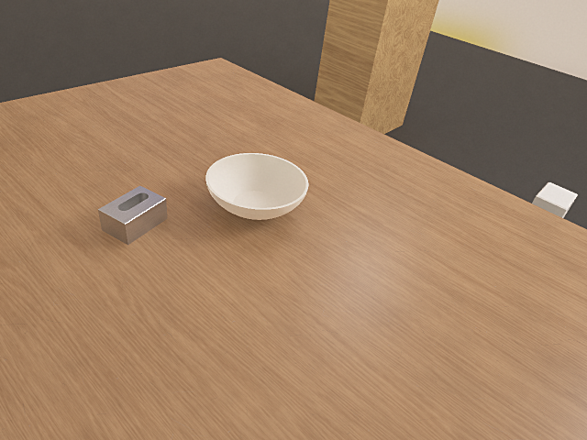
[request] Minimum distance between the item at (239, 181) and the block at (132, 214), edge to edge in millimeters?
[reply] 53
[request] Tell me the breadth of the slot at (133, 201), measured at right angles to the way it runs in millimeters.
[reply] 15
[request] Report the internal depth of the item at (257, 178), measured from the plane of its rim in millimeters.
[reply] 41
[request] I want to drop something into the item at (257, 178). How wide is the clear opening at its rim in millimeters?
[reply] 128
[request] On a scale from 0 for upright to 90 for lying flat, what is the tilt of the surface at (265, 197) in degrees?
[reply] 88
